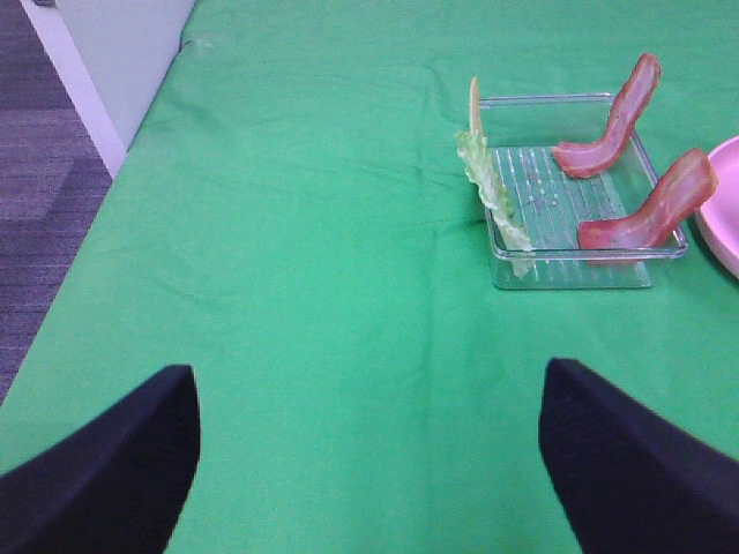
Is the gap between the fingertips and the pink plate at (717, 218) smaller than 33cm?
Answer:
no
